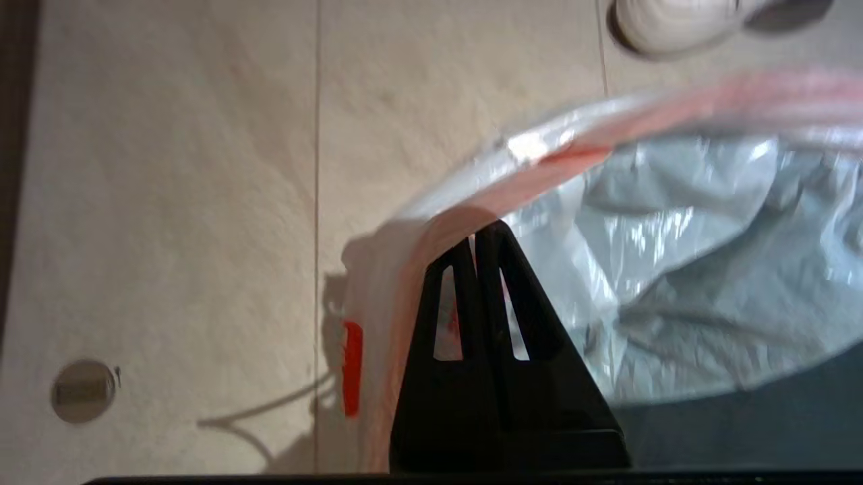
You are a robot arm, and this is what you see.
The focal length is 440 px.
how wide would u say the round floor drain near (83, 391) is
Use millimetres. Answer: 64 mm.
